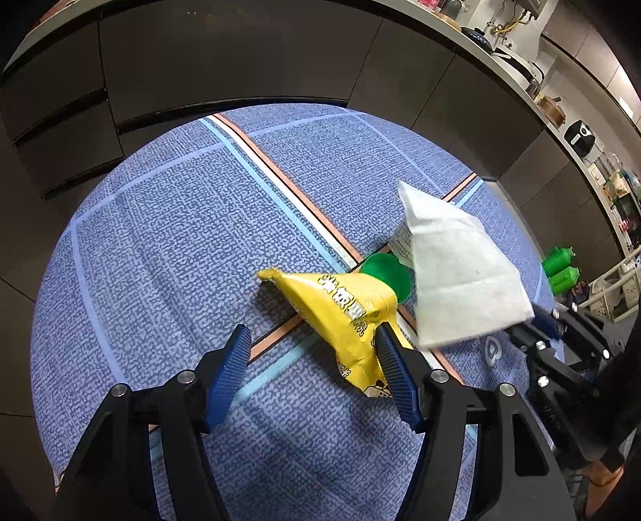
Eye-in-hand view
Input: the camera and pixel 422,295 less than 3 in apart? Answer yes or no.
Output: no
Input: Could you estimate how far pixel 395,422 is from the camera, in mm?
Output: 123 mm
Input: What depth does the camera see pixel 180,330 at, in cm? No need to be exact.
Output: 12 cm
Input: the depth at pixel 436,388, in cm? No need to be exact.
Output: 7 cm
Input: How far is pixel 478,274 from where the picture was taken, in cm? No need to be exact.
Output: 13 cm
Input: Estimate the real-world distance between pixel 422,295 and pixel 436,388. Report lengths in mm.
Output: 79 mm
